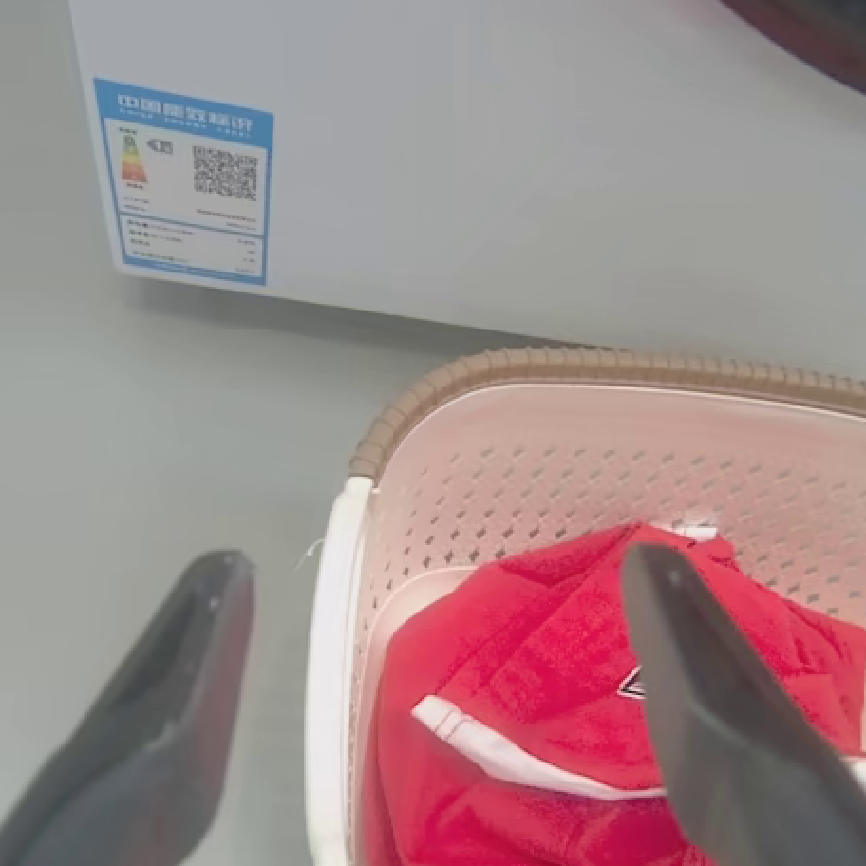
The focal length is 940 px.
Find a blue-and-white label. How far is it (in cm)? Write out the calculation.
Pixel: (188, 145)
Opposite edges: (110, 179), (268, 186)
Size in pixels = √((268 - 110)² + (186 - 179)²) = 158 px
True size ≈ 6.8 cm
Distance = focal length × true size / size in pixels = 940 × 6.8 / 158 = 40.5 cm
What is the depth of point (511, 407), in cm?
34.0
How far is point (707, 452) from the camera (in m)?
0.39
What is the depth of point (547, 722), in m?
0.36
